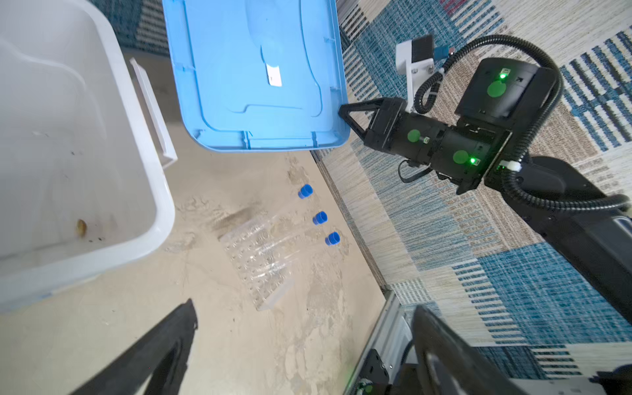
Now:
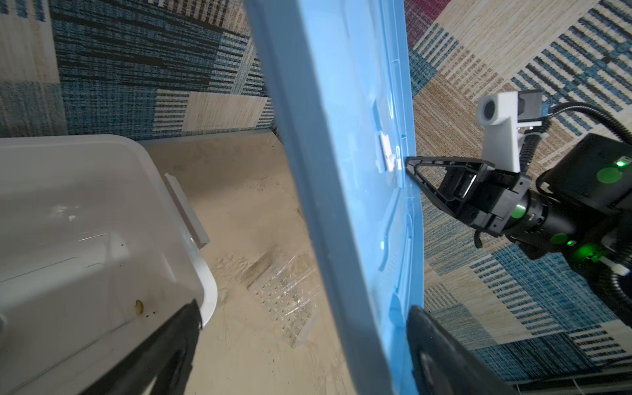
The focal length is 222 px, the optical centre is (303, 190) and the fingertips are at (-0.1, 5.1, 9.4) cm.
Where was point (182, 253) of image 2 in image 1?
[137, 163]
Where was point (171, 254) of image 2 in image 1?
[126, 169]
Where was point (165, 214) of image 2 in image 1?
[122, 107]
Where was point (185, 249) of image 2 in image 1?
[142, 156]
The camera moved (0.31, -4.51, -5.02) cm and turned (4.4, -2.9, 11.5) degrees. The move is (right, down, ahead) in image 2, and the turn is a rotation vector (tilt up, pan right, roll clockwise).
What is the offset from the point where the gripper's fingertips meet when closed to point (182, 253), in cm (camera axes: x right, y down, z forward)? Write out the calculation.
In image 1: (137, 163)
Lens distortion: small, but non-square pixels can throw off triangulation
Depth ≈ 23.8 cm
Right of the camera ≈ -12.9 cm
Down from the camera ≈ 6.4 cm
Offset = (right, down, depth) - fingertips = (-12.9, 6.4, 23.8) - (-0.1, 5.1, 9.4) = (-12.8, 1.3, 14.4) cm
Between the fingers? no
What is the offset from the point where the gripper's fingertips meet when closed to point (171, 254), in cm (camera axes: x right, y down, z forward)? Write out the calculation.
In image 1: (126, 169)
Lens distortion: small, but non-square pixels can throw off triangulation
Depth ≈ 25.3 cm
Right of the camera ≈ -15.0 cm
Down from the camera ≈ 6.8 cm
Offset = (right, down, depth) - fingertips = (-15.0, 6.8, 25.3) - (-0.1, 5.1, 9.4) = (-14.9, 1.7, 15.9) cm
Between the fingers? no
